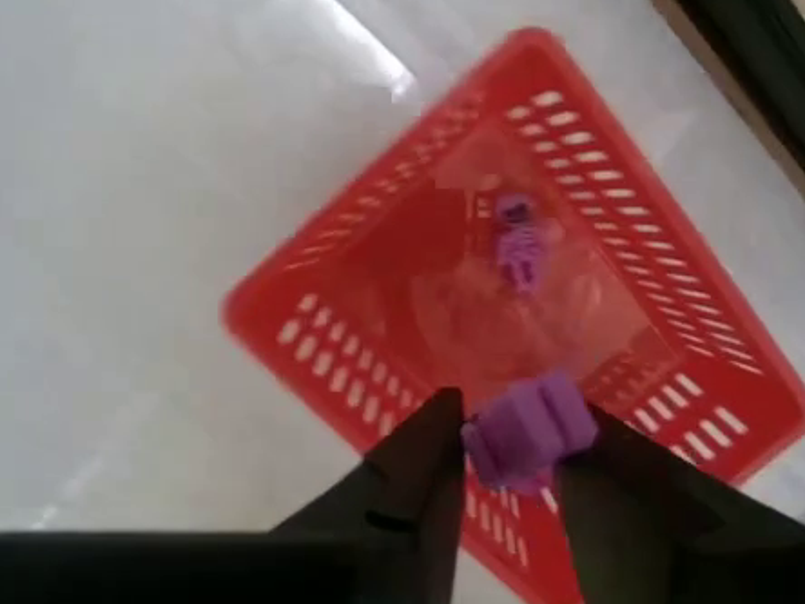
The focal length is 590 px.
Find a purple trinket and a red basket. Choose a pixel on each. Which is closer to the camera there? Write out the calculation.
Purple trinket: pixel (526, 430), depth ≈ 8.4 cm
Red basket: pixel (343, 285), depth ≈ 21.7 cm
Comparison: 8.4 < 21.7
Closer to the camera: purple trinket
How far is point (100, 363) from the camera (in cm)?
23.1
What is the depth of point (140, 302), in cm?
22.8
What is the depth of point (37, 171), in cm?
21.5
